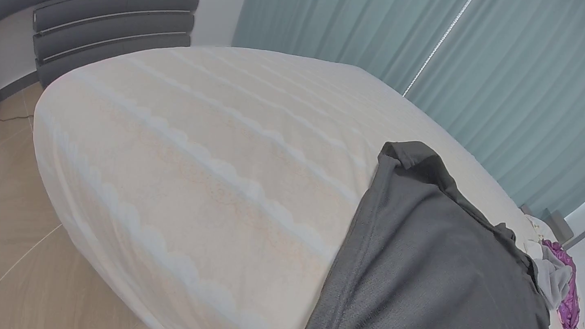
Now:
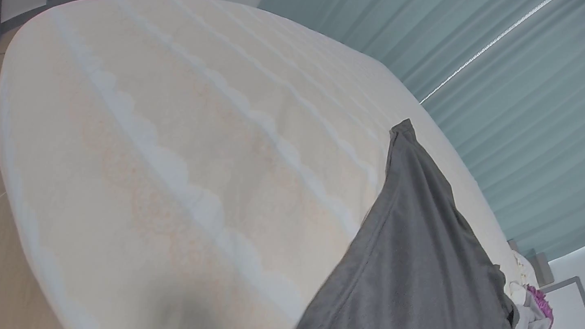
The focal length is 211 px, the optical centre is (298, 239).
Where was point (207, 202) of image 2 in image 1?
[252, 186]
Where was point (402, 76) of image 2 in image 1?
[381, 74]
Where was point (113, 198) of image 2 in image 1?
[193, 189]
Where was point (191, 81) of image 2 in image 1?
[218, 116]
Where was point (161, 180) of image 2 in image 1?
[221, 177]
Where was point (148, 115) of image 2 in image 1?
[199, 141]
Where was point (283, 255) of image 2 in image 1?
[306, 213]
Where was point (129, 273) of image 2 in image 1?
[213, 227]
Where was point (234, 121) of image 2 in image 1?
[255, 138]
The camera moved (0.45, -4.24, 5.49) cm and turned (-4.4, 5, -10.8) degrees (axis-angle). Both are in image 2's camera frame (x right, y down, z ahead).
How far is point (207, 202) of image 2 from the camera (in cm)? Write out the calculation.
In image 1: (252, 186)
Lens distortion: small
Without the rotation = (252, 186) rotated by (4.4, -5, 10.8) degrees = (244, 157)
Disparity in y = 157 - 202 = -45 px
Pixels from centre = 157 - 239 = -82 px
Depth = (focal length × move down - pixels from centre × move ahead) / disparity = (211 × (-4.24) - (-82) × 5.49) / (-45) = (-894.64 - (-450.18)) / (-45) = -444.46 / (-45) = 9.9 cm
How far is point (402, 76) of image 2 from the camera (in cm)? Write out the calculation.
In image 1: (381, 74)
Lens distortion: too large to triangulate
Depth by eye ≈ 113.9 cm
